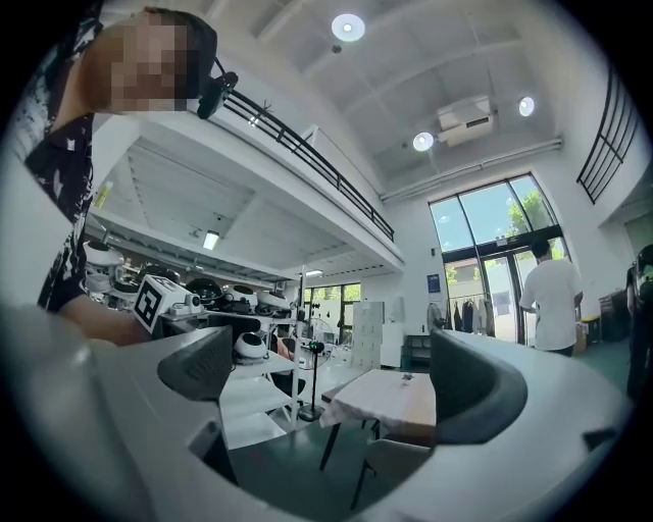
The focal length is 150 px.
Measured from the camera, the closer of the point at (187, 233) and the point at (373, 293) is the point at (187, 233).
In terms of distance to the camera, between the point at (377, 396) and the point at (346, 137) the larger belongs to the point at (346, 137).
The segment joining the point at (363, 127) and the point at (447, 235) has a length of 12 ft.
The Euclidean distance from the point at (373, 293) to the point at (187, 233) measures 16 ft.
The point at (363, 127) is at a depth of 11 ft.
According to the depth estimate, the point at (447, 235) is 12 ft from the camera.
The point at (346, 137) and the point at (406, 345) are 18 ft apart.
